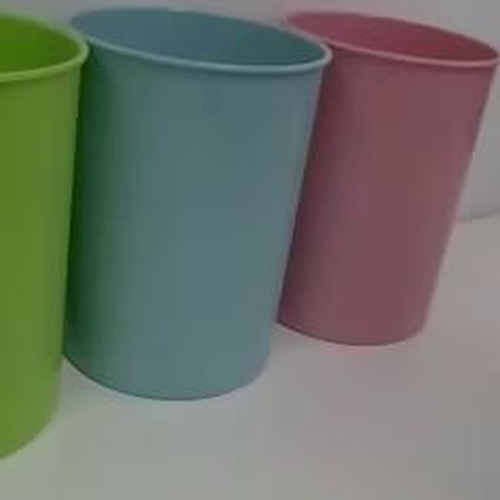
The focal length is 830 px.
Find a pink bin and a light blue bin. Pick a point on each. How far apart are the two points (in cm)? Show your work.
Pink bin: at (395, 133), depth ≈ 57.0 cm
Light blue bin: at (190, 165), depth ≈ 46.9 cm
Gap in the image plane ≈ 13.5 cm
Depth gap = 57.0 − 46.9 = 10.1 cm
Total distance = √(gap in the image plane² + depth gap²) = √(13.5² + 10.1²) = 16.9 cm
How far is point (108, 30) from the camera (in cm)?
56.0
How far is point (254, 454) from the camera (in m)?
0.503
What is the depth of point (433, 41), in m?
0.666
